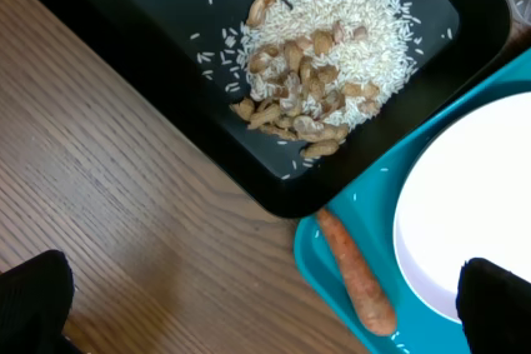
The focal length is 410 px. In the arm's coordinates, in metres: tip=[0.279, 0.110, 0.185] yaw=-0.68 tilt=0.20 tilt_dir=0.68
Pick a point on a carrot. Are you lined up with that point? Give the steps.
Carrot: pixel (366, 293)
Spot straight below the gripper: (253, 109)
Error right in the image ≈ 0.081 m
Error up in the image ≈ -0.132 m
Image right, in the arm's axes = (cos(yaw), sin(yaw)) = (cos(-0.68), sin(-0.68)) = (0.778, -0.629)
Image up, in the arm's axes = (-sin(yaw), cos(yaw)) = (0.629, 0.778)
Move = error right · image right + error up · image up = 0.081 · (0.778, -0.629) + (-0.132) · (0.629, 0.778) = (-0.020, -0.154) m
New position = tip + move = (0.279, 0.110) + (-0.020, -0.154) = (0.259, -0.044) m
Distance to move = √((-0.020)² + (-0.154)²) = 0.155 m
Lined up (within 0.02 m)? 0.155 ≥ 0.02, so no
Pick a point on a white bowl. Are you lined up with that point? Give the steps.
White bowl: pixel (530, 193)
Spot straight below the gripper: (253, 109)
Error right in the image ≈ 0.205 m
Error up in the image ≈ -0.064 m
Image right, in the arm's axes = (cos(yaw), sin(yaw)) = (cos(-0.68), sin(-0.68)) = (0.778, -0.629)
Image up, in the arm's axes = (-sin(yaw), cos(yaw)) = (0.629, 0.778)
Move = error right · image right + error up · image up = 0.205 · (0.778, -0.629) + (-0.064) · (0.629, 0.778) = (0.119, -0.179) m
New position = tip + move = (0.279, 0.110) + (0.119, -0.179) = (0.398, -0.069) m
Distance to move = √(0.119² + (-0.179)²) = 0.215 m
Lined up (within 0.02 m)? 0.215 ≥ 0.02, so no
